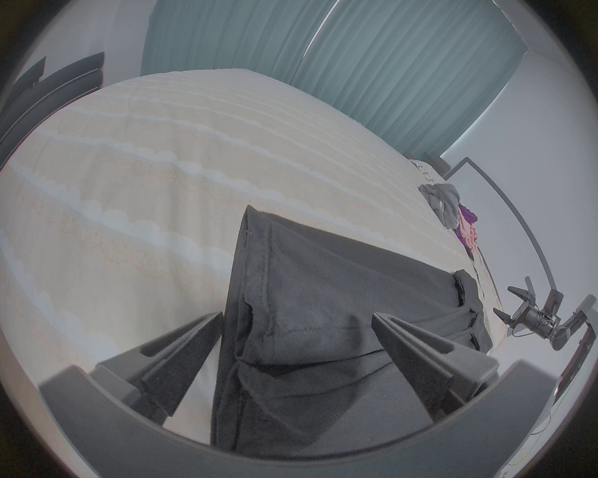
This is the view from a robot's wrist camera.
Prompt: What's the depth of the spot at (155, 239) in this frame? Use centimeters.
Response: That's 8.3 centimeters.

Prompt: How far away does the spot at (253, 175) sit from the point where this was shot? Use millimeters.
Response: 156 millimeters, roughly.

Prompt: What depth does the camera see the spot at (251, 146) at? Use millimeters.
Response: Depth: 183 millimeters.

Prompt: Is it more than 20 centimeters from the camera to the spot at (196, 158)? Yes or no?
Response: no

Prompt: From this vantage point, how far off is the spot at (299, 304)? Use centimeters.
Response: Roughly 11.0 centimeters from the viewpoint.

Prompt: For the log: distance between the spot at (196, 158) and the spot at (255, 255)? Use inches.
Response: Close to 4.6 inches.

